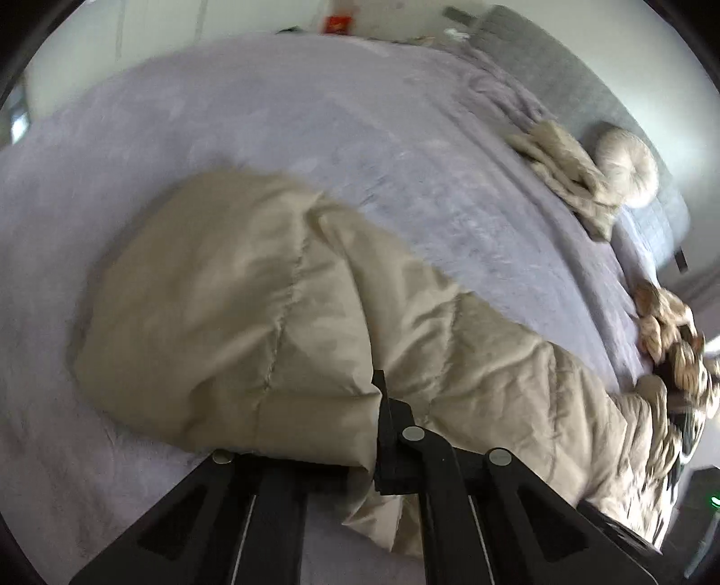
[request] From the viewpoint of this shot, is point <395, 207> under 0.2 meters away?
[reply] yes
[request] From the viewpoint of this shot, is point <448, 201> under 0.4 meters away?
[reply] yes
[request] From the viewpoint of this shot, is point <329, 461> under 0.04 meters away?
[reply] no
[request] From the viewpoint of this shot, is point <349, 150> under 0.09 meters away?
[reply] no
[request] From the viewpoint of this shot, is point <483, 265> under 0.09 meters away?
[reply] no
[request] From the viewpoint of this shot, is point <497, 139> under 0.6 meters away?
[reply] yes
